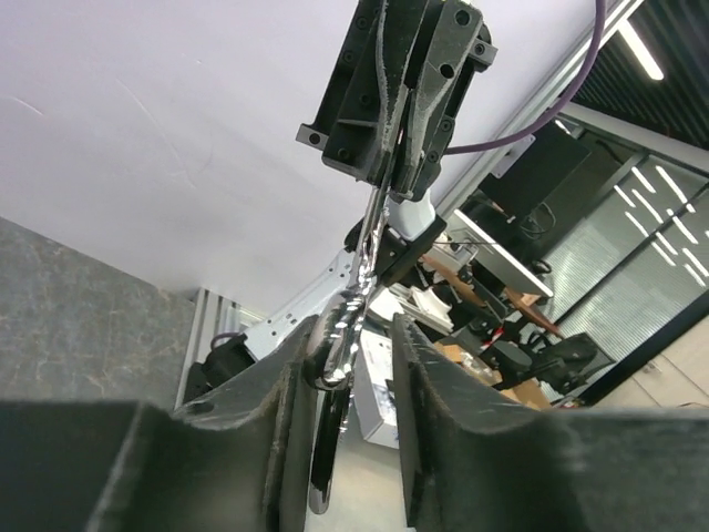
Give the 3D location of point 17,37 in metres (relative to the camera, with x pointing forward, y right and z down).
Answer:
(0.591, -0.472, -0.316)

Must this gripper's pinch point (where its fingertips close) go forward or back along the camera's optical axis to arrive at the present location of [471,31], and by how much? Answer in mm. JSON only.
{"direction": "forward", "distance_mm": 68}

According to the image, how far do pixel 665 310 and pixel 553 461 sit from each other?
4.704 meters

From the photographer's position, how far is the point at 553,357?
10.579 feet

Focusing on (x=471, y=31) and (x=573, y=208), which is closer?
(x=471, y=31)

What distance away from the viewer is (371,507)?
704mm

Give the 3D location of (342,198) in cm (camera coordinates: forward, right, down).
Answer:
(81.6, -3.4, -12.9)

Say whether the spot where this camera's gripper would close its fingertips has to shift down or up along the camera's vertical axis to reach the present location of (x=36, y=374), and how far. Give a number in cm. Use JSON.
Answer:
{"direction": "down", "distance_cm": 11.0}

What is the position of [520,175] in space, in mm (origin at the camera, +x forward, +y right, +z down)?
(1019, 375, -216)

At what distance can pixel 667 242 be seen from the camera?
410.6cm

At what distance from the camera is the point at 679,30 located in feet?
9.500

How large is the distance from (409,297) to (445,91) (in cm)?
138.3

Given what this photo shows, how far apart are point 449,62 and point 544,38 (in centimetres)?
63.8

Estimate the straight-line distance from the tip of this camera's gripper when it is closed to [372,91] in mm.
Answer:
134

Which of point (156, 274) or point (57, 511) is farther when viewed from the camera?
point (156, 274)

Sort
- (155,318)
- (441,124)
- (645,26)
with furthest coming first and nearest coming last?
(645,26)
(155,318)
(441,124)

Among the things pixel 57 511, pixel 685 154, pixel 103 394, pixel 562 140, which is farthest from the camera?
pixel 685 154

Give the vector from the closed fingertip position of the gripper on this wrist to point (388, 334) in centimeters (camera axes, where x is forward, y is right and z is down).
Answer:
(104.7, 7.7, 16.5)

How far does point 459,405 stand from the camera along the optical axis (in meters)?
0.073

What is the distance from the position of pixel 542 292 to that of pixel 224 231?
30.64 inches

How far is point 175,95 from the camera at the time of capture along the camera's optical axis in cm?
66.3

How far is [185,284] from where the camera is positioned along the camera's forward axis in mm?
838

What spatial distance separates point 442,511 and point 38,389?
0.600 metres

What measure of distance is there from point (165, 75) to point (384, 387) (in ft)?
2.225

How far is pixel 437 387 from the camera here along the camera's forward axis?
8.3cm

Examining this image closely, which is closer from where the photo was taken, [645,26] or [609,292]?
[645,26]

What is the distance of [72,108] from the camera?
64.4 centimetres
